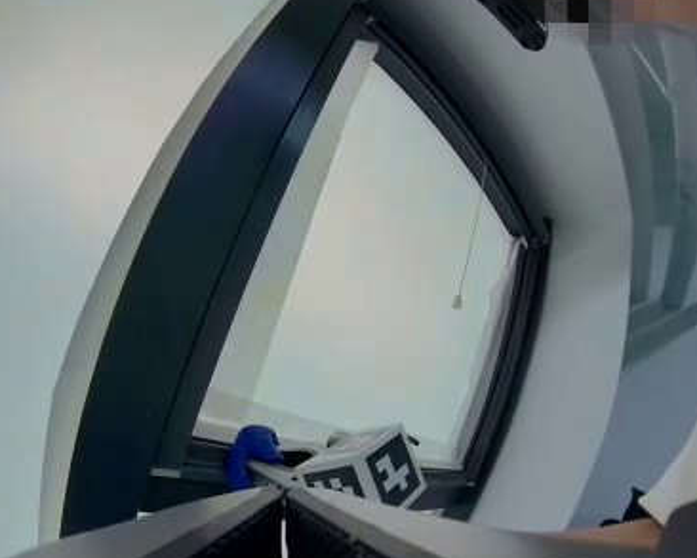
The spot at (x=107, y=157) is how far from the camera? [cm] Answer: 25.3
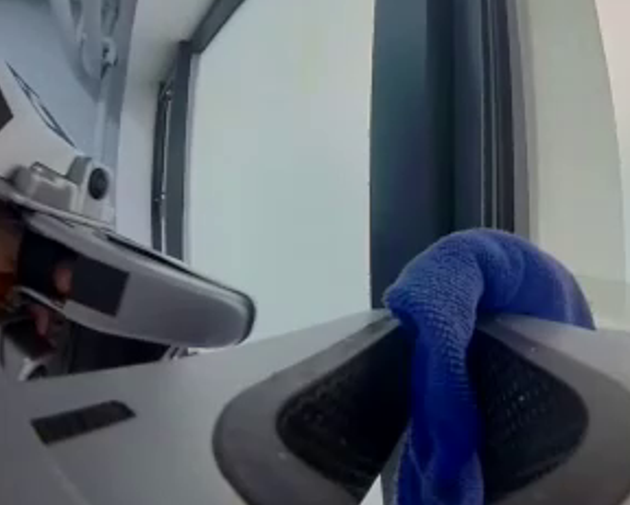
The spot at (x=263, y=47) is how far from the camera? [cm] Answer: 81.3
